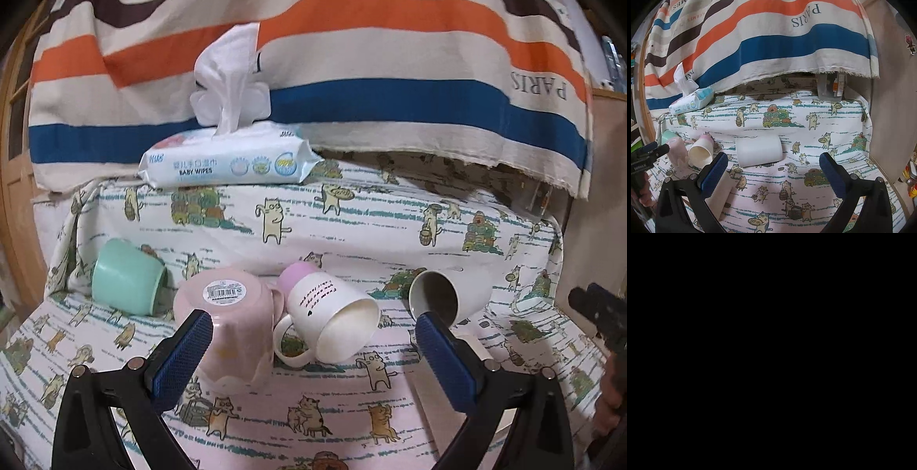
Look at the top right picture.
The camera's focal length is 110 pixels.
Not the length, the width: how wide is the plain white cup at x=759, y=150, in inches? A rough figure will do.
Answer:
3 inches
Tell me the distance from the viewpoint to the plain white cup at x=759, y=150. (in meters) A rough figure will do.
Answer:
0.25 meters
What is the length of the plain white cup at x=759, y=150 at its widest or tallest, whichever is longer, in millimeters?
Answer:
110 millimeters
